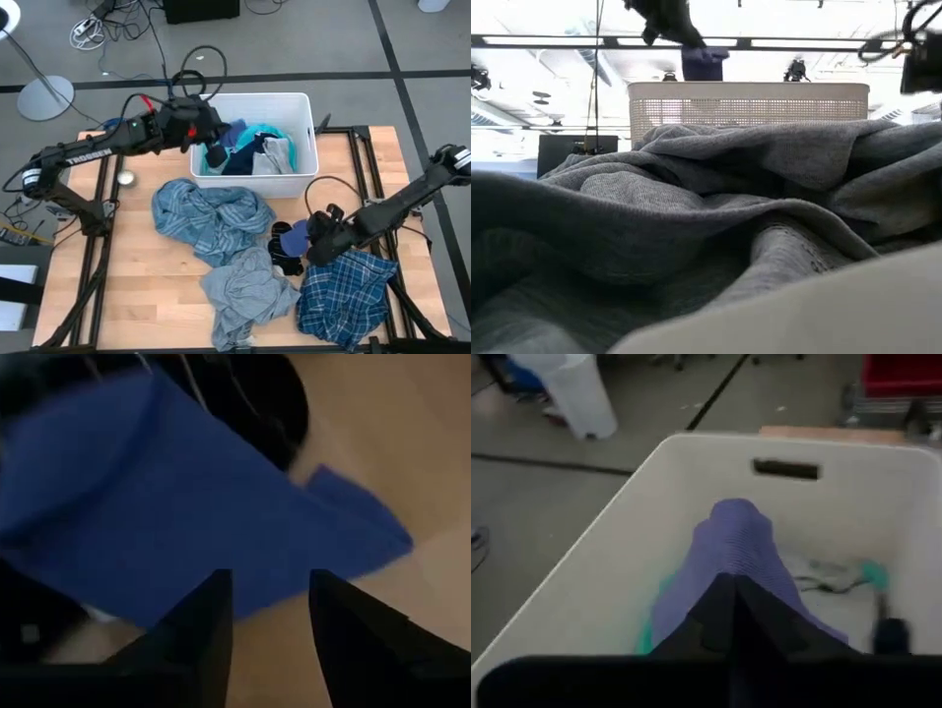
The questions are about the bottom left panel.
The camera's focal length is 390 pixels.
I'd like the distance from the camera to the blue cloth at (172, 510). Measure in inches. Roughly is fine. 6 in.
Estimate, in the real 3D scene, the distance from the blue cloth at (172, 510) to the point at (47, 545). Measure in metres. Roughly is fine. 0.05 m.
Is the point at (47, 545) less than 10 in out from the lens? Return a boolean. True
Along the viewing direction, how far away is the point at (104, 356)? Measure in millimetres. 156 mm.
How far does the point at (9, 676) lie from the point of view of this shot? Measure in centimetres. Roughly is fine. 4 cm.
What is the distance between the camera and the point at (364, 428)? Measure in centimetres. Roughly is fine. 18 cm.
